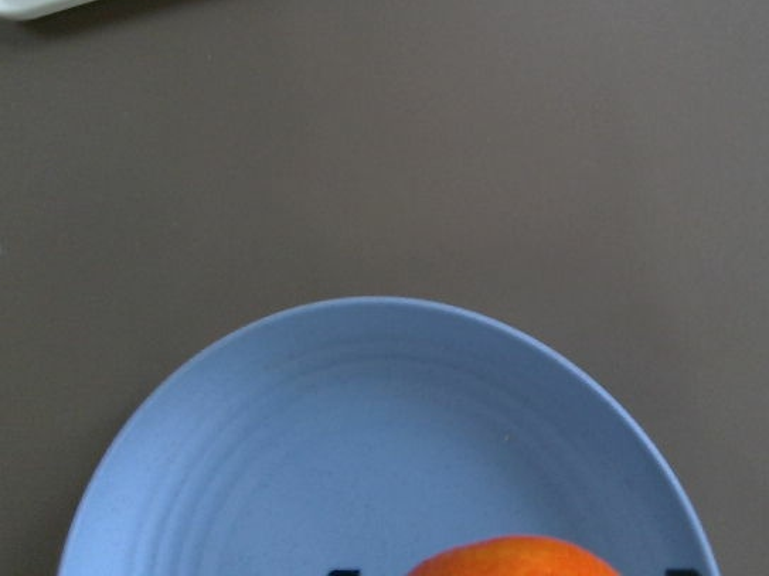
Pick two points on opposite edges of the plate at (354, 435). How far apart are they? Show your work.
Actual size ≈ 17.7 cm
Opposite edges: (118, 436), (645, 436)
Size in pixels = 645 − 118 = 527 px
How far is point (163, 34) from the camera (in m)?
0.296
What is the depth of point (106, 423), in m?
0.266
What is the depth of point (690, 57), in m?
0.258
